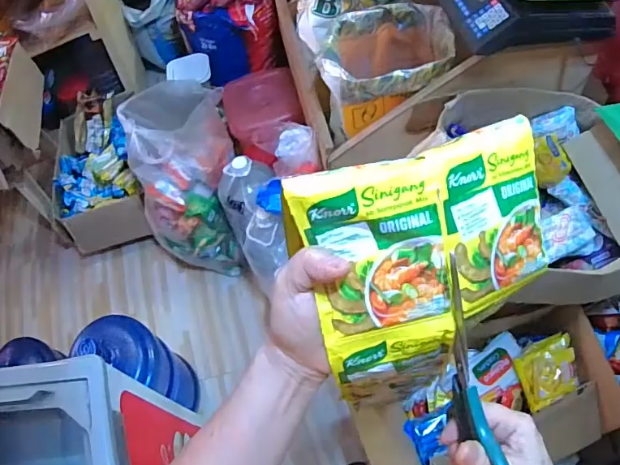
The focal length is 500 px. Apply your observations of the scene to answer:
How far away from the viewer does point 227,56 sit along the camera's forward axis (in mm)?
1599

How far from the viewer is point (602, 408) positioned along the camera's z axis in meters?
0.885

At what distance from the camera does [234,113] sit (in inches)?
58.93

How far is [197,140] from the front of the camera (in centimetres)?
133.2

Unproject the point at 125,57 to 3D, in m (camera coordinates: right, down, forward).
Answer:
(-0.697, -0.634, 1.667)

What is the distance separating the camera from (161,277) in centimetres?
155.6

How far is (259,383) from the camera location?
34.7 cm

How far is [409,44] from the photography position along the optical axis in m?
1.085

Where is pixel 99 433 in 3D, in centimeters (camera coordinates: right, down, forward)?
(-30.2, 27.3, 60.9)

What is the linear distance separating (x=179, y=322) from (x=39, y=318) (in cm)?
53.8

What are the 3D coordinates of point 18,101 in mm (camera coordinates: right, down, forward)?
(-875, -377, 1252)

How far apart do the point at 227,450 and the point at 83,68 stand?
1.730 metres

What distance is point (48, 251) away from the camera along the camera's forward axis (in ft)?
5.471

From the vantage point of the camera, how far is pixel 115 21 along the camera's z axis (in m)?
1.581
